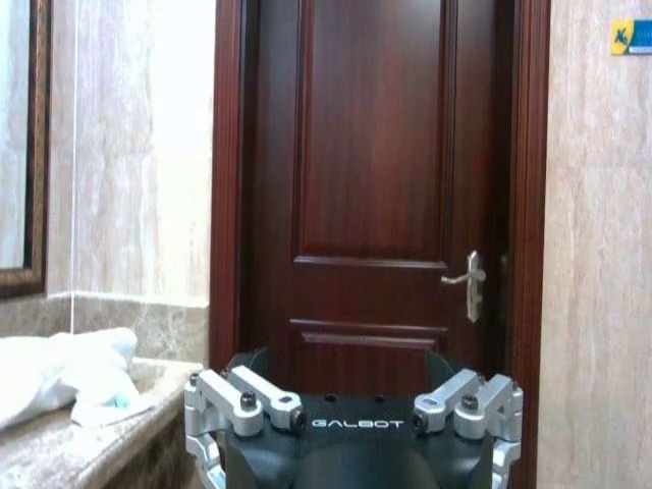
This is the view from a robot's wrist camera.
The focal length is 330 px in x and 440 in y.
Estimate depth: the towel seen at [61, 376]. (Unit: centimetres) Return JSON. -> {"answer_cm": 60.3}
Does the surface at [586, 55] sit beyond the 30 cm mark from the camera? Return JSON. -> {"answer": true}
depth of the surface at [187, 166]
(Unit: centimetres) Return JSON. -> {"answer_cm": 89.6}
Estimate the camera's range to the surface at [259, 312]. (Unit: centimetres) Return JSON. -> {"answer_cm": 97.0}
